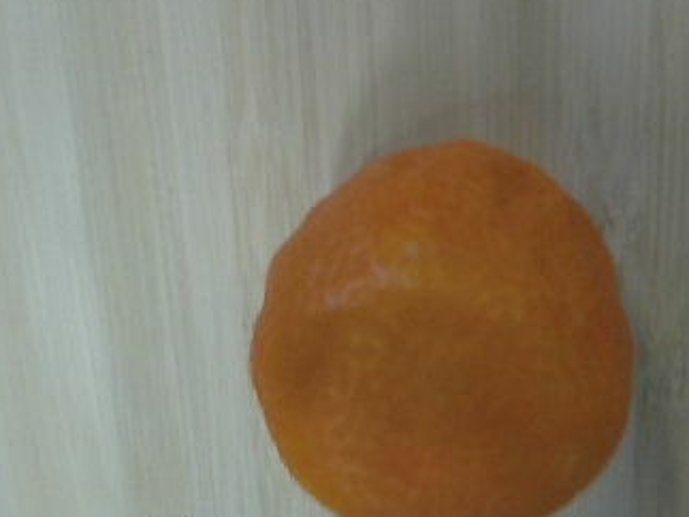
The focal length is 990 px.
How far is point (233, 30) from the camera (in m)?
0.223
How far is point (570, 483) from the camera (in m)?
0.172
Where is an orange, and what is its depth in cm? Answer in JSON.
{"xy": [442, 353], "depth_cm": 16.3}
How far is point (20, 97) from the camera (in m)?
0.239
